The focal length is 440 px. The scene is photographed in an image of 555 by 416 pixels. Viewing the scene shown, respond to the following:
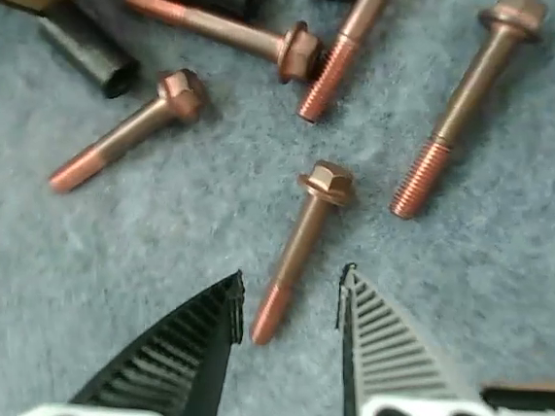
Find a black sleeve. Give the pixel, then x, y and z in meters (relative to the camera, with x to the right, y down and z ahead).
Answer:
(86, 53), at (-0.067, -0.054, 0.155)

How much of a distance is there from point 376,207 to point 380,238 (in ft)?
0.037

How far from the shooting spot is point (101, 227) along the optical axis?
0.594 ft

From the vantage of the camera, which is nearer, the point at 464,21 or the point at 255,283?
the point at 464,21

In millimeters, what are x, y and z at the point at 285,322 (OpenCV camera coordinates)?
(3, 45, 171)

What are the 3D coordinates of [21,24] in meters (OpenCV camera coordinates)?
(-0.101, -0.073, 0.174)

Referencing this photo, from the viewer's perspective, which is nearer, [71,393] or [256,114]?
[256,114]

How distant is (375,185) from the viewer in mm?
155

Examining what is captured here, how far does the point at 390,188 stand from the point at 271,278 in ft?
0.176

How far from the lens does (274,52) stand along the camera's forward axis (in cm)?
14.5

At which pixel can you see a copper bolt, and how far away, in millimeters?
[299, 244], 155 millimeters

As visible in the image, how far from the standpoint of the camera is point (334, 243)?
161mm

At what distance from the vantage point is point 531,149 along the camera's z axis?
0.471 ft

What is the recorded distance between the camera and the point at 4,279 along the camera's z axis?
197mm

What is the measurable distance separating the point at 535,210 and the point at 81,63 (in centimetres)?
16.3

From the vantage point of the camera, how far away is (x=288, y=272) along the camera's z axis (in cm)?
15.8

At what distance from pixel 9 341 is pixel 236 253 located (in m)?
0.123

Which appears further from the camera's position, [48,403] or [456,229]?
[48,403]

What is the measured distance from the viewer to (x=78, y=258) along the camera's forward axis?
186 millimetres
